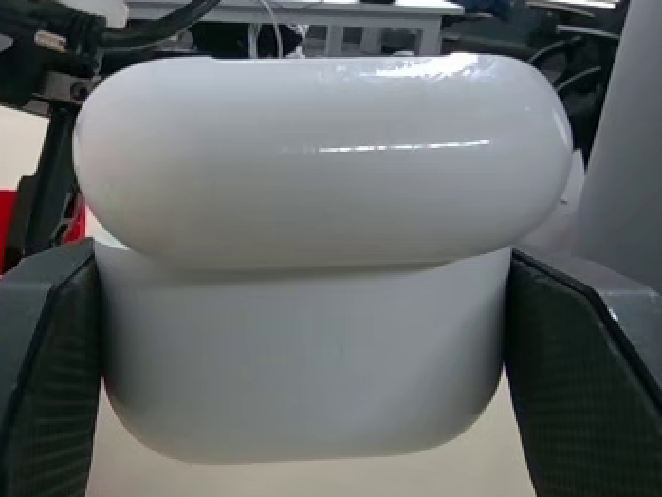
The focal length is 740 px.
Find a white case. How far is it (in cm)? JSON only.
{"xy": [313, 245], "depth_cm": 7.9}
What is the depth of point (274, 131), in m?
0.08
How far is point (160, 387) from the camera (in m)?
0.09
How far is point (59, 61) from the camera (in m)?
0.22
